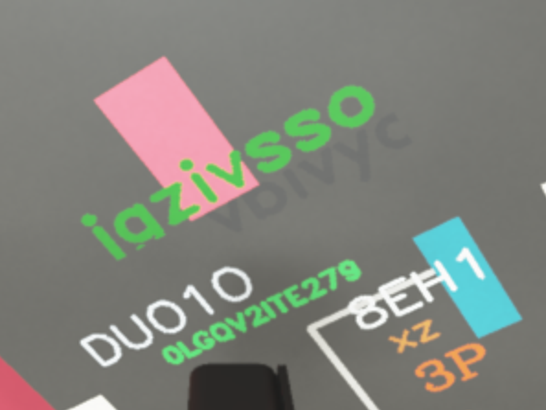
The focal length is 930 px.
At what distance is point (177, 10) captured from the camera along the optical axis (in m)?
0.095

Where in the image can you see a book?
(249,70)

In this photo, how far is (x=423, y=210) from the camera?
112mm

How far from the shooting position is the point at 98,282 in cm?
11.4

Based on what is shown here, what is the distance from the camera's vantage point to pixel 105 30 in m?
0.096
